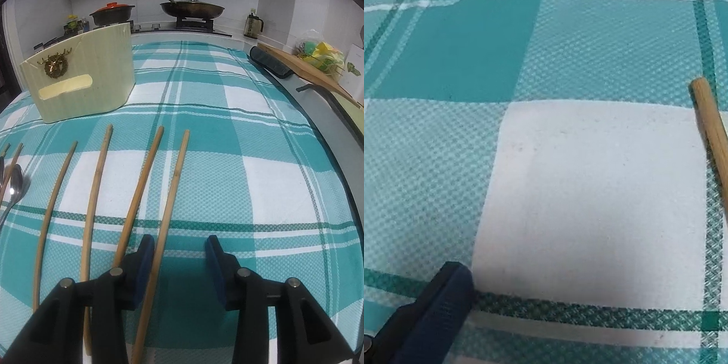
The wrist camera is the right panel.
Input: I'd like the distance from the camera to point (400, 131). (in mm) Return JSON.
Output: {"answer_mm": 150}
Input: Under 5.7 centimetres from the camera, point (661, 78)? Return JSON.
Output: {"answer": false}
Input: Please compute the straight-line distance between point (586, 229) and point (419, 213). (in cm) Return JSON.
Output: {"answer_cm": 6.3}
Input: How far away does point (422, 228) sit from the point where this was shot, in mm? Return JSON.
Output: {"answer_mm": 130}
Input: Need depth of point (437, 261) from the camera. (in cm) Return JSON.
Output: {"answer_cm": 12.3}
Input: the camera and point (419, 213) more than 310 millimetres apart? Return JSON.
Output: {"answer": false}
